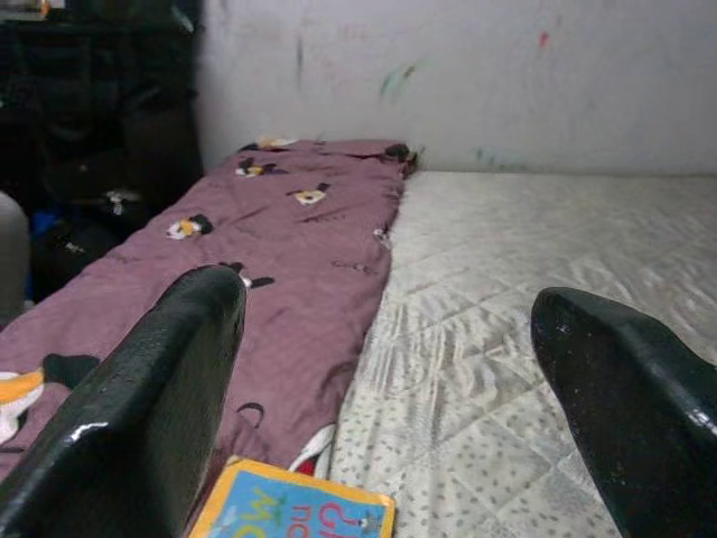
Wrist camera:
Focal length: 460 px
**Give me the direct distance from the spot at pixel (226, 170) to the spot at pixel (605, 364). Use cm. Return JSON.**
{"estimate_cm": 137.4}

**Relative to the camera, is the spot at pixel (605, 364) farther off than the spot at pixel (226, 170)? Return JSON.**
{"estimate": false}

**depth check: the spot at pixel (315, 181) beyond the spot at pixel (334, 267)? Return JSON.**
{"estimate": true}

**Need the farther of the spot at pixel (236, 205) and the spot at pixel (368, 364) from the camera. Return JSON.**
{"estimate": "spot at pixel (236, 205)"}

